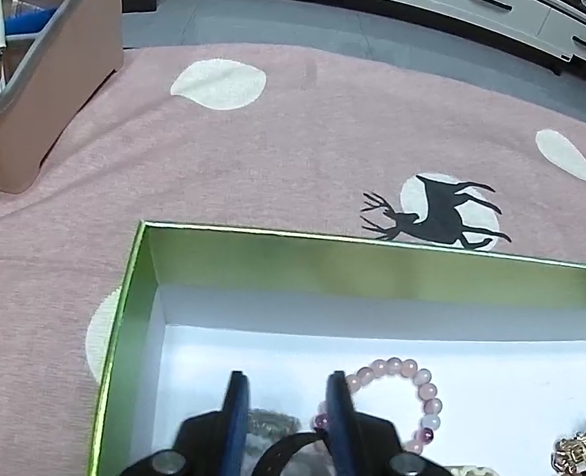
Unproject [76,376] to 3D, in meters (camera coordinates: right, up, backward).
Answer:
(-0.096, -0.060, -0.164)

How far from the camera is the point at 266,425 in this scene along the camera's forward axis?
164 millimetres

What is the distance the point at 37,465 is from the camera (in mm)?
136

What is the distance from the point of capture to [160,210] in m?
0.227

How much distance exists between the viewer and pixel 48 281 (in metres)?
0.189

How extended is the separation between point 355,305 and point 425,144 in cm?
18.4

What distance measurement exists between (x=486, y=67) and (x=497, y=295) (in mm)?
1669

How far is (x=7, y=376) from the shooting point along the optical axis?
156 mm

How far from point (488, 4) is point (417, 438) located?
1.838 metres

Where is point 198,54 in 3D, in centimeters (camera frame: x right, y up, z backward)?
(-7.8, 15.5, -32.8)

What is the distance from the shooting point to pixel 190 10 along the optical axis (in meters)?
1.373

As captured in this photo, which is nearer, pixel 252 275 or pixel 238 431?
pixel 238 431

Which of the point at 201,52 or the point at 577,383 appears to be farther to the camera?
the point at 201,52

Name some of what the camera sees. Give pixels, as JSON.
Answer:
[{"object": "pink bead bracelet", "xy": [413, 390]}]

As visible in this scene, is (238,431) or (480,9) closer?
(238,431)

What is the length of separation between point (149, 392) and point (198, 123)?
0.188 metres

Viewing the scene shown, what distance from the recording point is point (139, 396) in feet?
0.431

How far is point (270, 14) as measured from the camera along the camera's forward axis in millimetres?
1417
